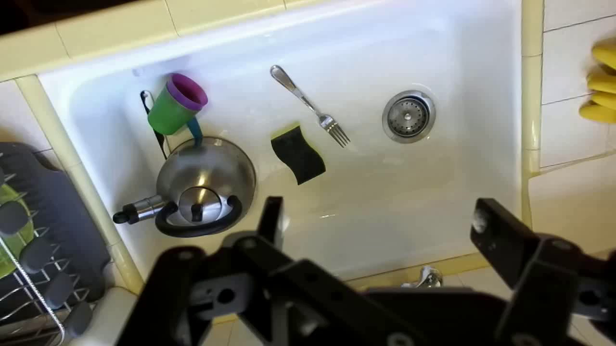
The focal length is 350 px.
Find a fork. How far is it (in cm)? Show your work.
Pixel: (303, 98)
Edges: (271, 66), (348, 143)
Size in the image = √((348 - 271)² + (143 - 66)²) = 109 px
True size ≈ 21.9 cm
Distance from the camera = focal length × true size / size in the image = 350 × 21.9 / 109 = 70.3 cm
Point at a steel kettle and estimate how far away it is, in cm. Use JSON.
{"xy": [207, 163], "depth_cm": 65.1}
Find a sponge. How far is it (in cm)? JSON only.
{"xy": [300, 154], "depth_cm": 73.3}
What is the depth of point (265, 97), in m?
0.703
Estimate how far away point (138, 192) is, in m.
0.687
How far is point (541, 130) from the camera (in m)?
0.584
